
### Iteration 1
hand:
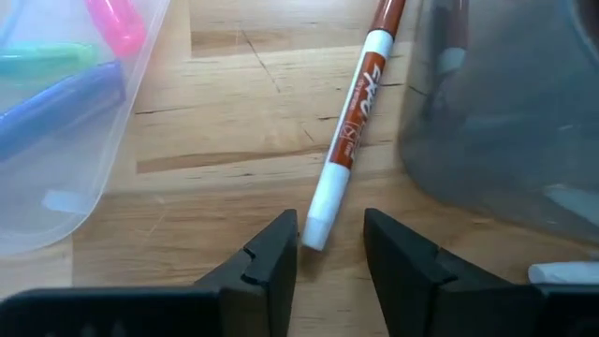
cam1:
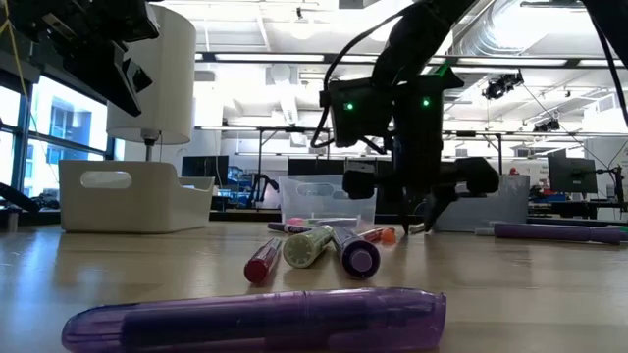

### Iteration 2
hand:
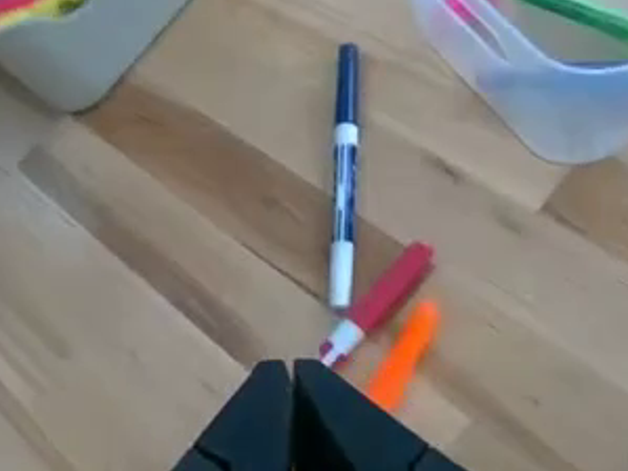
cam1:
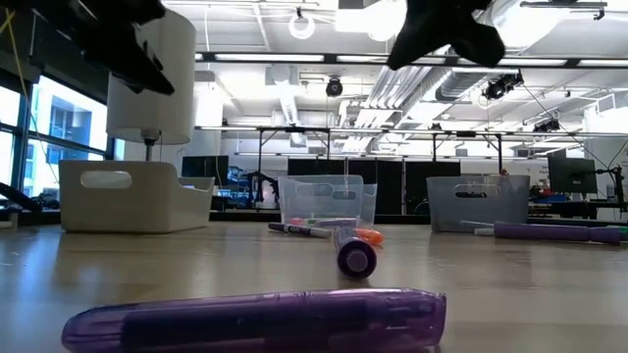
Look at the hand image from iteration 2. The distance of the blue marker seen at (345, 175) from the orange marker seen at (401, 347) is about 3.3 inches.
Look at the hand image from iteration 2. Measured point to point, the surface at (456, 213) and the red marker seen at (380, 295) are 2.0 inches apart.
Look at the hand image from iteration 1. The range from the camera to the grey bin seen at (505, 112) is 5.1 inches.
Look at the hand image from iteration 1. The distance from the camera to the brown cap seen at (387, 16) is 5.2 inches.
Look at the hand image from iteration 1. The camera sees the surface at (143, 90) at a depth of 4.7 inches.
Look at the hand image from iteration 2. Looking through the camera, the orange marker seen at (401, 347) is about 11.5 inches away.
